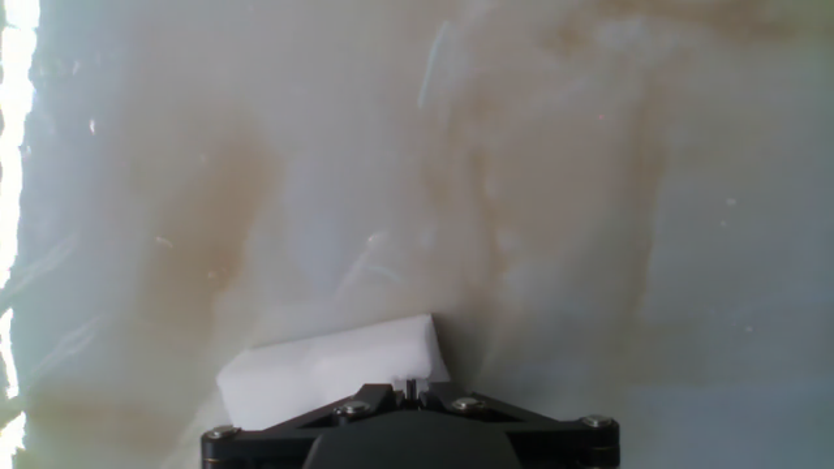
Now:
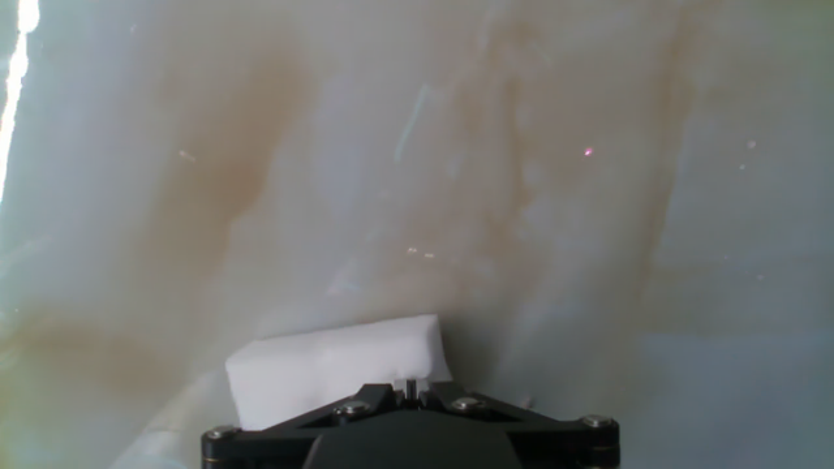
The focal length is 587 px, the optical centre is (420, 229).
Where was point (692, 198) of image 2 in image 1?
[673, 256]
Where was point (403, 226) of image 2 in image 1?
[382, 295]
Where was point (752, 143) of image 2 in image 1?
[732, 200]
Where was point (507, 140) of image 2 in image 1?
[477, 209]
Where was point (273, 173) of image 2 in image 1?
[248, 253]
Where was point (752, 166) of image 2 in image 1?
[734, 222]
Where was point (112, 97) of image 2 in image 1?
[84, 190]
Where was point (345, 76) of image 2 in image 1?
[308, 157]
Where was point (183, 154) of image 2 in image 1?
[159, 239]
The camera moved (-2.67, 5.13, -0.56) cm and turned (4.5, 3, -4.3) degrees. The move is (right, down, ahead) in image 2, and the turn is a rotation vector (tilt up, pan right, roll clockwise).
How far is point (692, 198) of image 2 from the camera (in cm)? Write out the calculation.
Match in image 1: (673, 256)
Lens distortion: small
Corrected for the turn = (673, 256) rotated by (-4.5, -3, 4.3) degrees = (635, 319)
Parallax in y = 319 − 198 = 121 px
Pixels from centre = 319 − 229 = 90 px
Depth = (focal length × move down − pixels from centre × move ahead) / parallax = (587 × 5.13 − 90 × (-0.56)) / 121 = (3011.31 − (-50.4)) / 121 = 3061.71 / 121 = 25.3 cm
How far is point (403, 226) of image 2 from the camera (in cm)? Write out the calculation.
Match in image 1: (382, 295)
Lens distortion: small
Corrected for the turn = (382, 295) rotated by (-4.5, -3, 4.3) degrees = (344, 338)
Parallax in y = 338 − 226 = 112 px
Pixels from centre = 338 − 229 = 109 px
Depth = (focal length × move down − pixels from centre × move ahead) / parallax = (587 × 5.13 − 109 × (-0.56)) / 112 = (3011.31 − (-61.04)) / 112 = 3072.35 / 112 = 27.4 cm
